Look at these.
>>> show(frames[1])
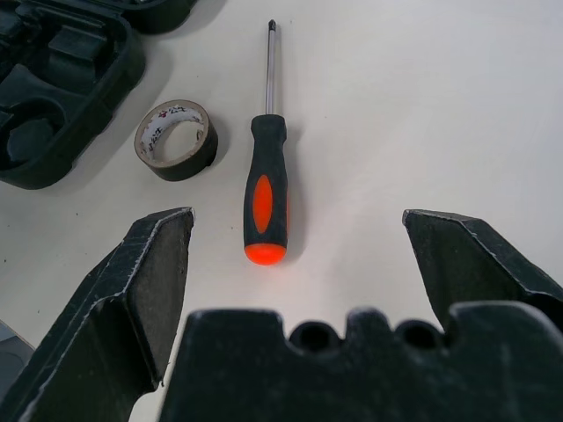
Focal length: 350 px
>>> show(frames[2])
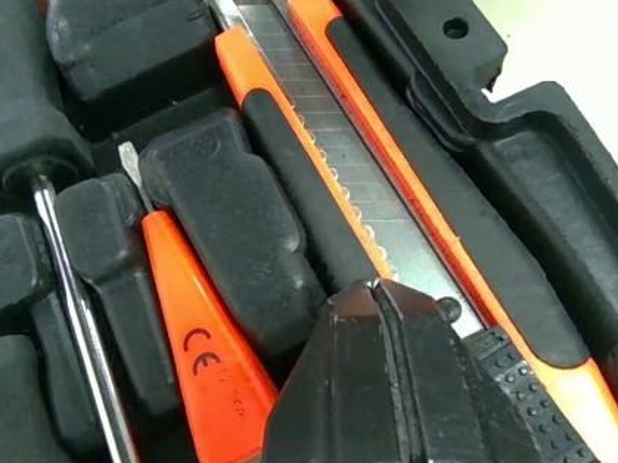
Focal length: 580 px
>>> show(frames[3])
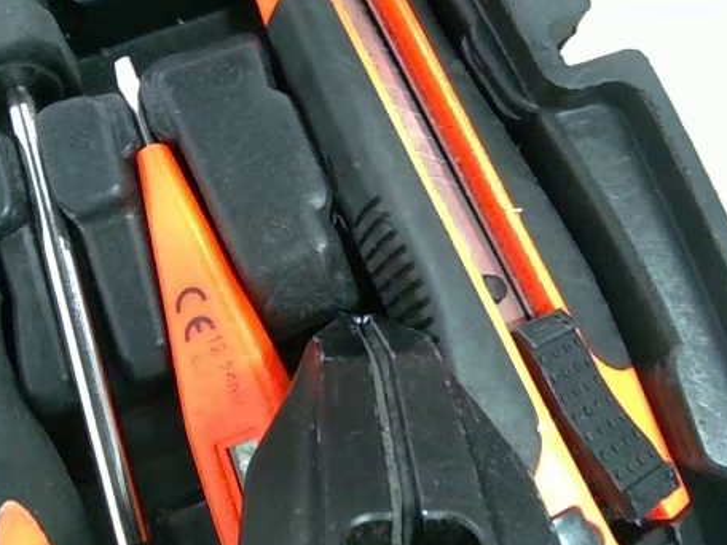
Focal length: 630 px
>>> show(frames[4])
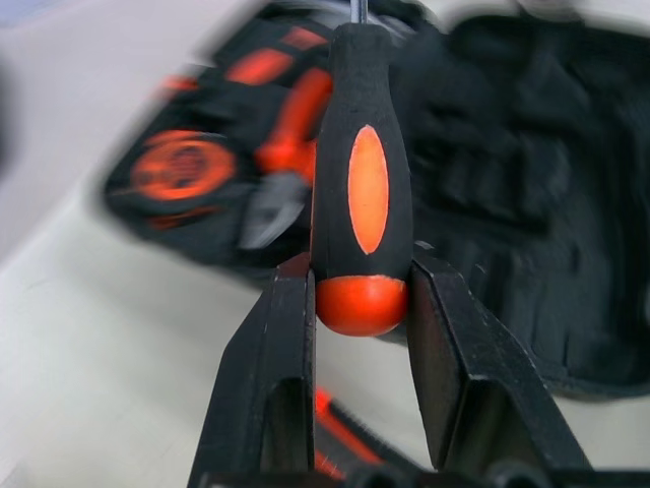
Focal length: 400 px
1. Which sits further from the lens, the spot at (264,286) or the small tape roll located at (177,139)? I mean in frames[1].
The small tape roll located at (177,139).
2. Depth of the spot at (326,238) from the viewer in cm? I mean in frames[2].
11.0 centimeters.
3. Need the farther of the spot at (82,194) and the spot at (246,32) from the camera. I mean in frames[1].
The spot at (246,32) is deeper.
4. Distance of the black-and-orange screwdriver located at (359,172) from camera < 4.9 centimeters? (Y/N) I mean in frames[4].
N
